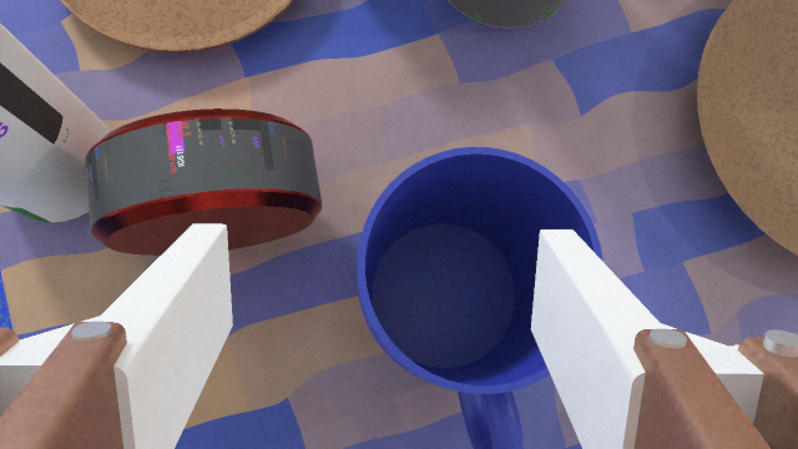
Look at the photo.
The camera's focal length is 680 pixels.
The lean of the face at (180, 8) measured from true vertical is 90 deg.
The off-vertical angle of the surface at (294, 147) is 31 deg.
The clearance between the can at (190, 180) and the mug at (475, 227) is 0.9 inches.
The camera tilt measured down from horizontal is 78 deg.
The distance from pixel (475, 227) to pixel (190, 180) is 5.1 inches.
